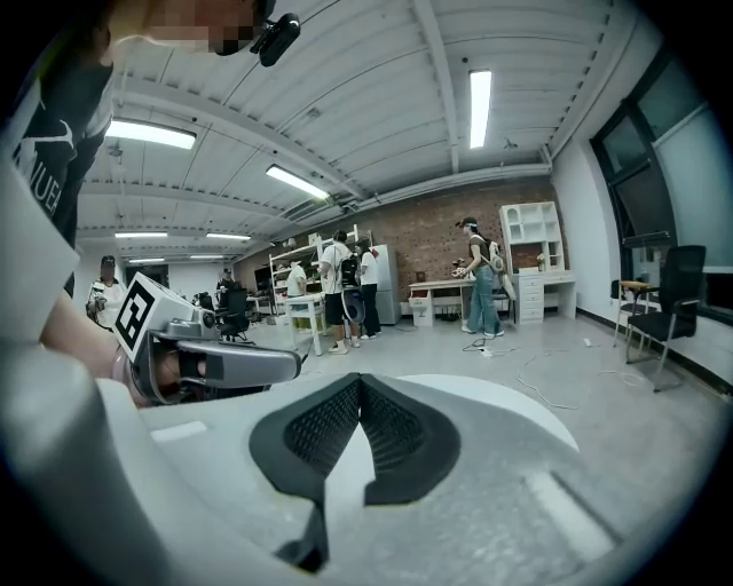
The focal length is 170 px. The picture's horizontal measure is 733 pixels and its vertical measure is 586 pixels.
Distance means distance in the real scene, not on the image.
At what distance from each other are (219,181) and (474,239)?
4.057 m

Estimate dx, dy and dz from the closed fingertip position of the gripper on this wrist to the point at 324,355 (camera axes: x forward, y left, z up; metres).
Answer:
(2.089, 0.505, -0.826)

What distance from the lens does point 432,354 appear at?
6.121 ft

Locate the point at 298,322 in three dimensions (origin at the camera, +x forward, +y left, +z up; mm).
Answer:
(3333, 1301, -662)

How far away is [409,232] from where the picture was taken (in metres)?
3.404

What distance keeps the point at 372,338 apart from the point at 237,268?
20.108 feet

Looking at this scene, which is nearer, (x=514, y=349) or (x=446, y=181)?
(x=514, y=349)

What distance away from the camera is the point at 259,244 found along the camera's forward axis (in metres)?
5.105

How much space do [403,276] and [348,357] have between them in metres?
2.110

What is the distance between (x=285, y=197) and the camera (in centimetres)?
332.0

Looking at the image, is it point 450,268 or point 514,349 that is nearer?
point 514,349

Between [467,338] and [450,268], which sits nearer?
[467,338]

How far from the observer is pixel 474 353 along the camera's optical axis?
1.668m

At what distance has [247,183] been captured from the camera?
8.227 ft

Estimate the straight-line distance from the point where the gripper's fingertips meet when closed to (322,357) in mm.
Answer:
2265

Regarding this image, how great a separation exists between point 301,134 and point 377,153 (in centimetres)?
119.6

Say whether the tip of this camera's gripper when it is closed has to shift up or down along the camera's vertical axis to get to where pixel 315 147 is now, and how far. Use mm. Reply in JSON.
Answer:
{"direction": "up", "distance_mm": 2082}

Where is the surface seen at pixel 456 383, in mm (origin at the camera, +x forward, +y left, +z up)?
(382, -238, -243)

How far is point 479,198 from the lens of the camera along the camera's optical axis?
2.689 m

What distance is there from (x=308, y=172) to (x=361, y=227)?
1689mm

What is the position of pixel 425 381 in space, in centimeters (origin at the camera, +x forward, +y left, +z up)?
(42.4, -16.8, -25.1)

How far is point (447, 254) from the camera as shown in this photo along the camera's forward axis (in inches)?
122.22

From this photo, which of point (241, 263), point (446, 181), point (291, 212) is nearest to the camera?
point (446, 181)

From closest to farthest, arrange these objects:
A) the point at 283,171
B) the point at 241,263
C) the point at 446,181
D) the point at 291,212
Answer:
the point at 283,171 → the point at 446,181 → the point at 291,212 → the point at 241,263

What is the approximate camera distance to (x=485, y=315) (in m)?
2.016

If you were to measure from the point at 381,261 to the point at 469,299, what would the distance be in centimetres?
164.9

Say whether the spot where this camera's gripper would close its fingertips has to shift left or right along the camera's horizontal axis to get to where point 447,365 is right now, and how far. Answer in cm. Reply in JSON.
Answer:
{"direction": "right", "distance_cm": 84.6}
